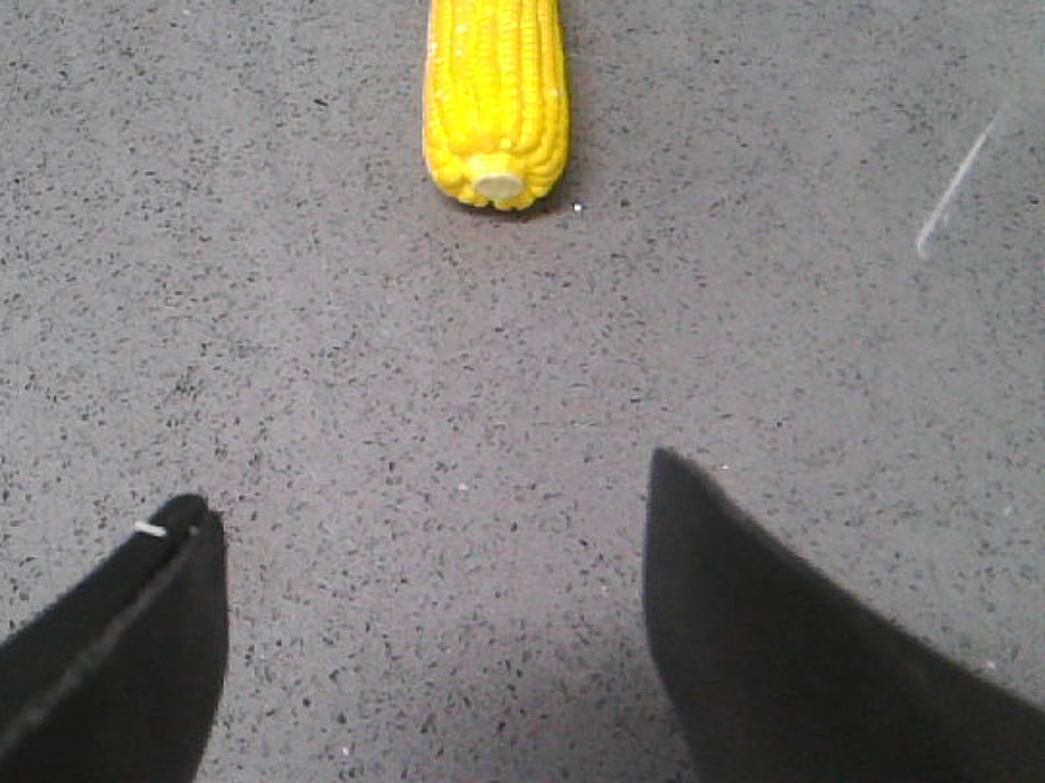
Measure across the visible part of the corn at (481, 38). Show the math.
True span ≈ 5.0 cm
Edge pixels: (427, 38), (563, 38)
Span in pixels = 563 - 427 = 136 px
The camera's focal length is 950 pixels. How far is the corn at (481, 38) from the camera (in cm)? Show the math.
Distance = focal length × true span / span in pixels = 950 × 5.0 / 136 = 34.9 cm
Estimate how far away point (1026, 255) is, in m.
0.335
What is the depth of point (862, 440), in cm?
29.5
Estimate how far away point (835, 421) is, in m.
0.299
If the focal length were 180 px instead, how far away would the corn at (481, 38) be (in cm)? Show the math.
Distance = focal length × true span / span in pixels = 180 × 5.0 / 136 = 6.6 cm
